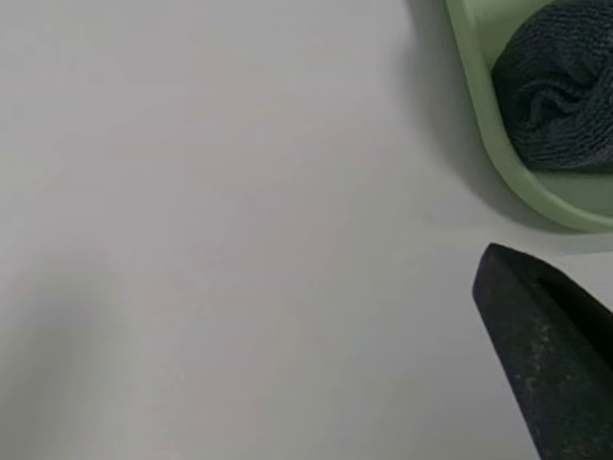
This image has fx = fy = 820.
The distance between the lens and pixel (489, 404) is 0.245 m.
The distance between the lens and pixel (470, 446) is 0.239 m.
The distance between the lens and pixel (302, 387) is 0.226 m.
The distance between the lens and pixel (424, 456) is 0.233 m.
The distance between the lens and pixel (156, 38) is 0.243 m.
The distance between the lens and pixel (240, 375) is 0.221 m.
